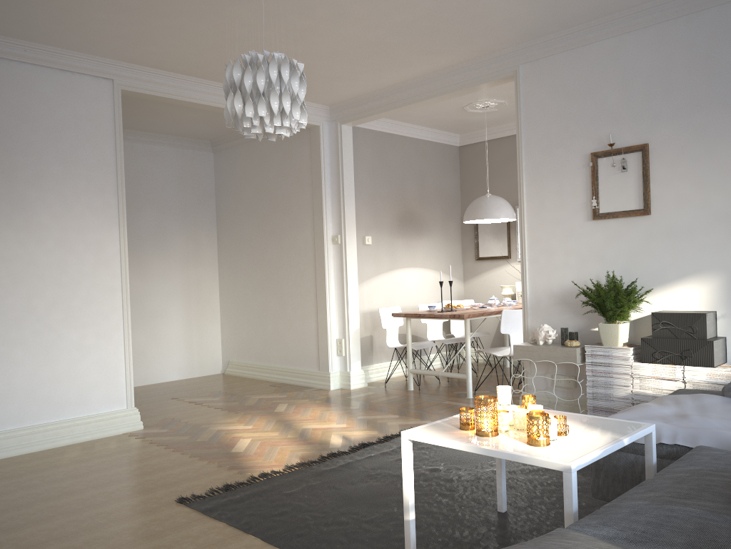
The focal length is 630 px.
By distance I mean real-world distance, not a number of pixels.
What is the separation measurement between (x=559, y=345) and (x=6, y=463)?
12.3 feet

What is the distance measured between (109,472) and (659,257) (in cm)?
371

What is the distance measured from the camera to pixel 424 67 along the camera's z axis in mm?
5147

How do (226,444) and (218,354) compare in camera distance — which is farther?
(218,354)

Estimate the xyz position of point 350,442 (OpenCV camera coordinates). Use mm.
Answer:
(-103, 1060, 4264)

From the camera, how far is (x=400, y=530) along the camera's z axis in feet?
9.05

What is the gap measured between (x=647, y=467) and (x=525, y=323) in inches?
96.3

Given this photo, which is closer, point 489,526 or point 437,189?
point 489,526

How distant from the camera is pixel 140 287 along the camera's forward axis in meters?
6.99

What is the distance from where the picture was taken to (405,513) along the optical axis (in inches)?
97.3

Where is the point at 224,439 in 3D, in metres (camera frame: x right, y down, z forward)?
(-0.99, 1.09, 4.45)

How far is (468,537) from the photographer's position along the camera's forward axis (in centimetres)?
265

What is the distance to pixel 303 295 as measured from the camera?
6542 mm

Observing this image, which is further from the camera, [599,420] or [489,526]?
[489,526]

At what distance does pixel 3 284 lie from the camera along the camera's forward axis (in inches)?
167

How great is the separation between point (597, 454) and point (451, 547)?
2.64 feet

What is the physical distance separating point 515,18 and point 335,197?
264 cm

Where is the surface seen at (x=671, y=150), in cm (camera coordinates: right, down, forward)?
(196, -86, 406)

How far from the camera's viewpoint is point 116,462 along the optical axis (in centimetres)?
400

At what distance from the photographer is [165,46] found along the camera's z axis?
4467 millimetres

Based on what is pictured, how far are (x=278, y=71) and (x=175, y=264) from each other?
4912 mm

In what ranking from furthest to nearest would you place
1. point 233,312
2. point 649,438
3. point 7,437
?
point 233,312 > point 7,437 > point 649,438

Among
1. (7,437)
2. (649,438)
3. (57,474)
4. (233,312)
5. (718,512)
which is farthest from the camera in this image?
(233,312)
